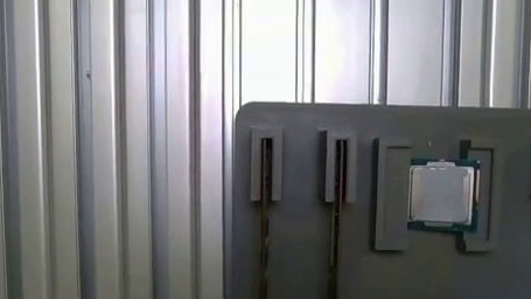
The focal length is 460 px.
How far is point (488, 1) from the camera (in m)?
0.245
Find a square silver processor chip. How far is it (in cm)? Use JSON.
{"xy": [442, 185], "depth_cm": 23.5}
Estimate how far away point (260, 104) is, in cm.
24.0
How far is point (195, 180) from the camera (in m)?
0.249
